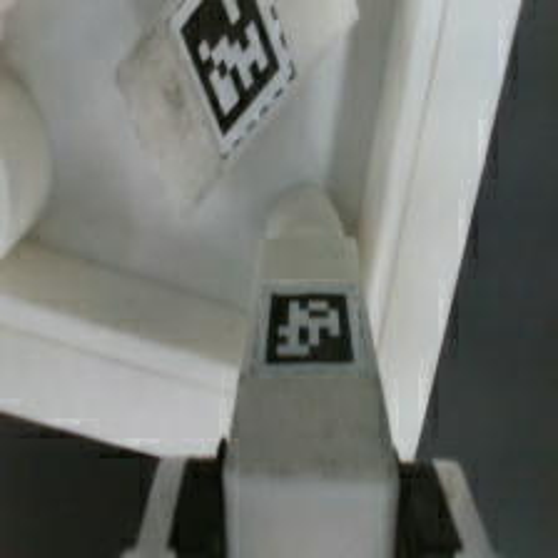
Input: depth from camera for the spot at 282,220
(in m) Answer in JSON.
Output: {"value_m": 0.142}
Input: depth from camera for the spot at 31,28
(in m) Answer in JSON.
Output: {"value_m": 0.139}
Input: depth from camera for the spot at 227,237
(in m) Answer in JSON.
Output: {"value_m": 0.157}
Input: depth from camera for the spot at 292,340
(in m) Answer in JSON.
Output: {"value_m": 0.084}
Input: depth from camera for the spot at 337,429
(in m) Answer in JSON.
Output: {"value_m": 0.069}
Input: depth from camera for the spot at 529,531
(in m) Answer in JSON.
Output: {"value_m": 0.198}
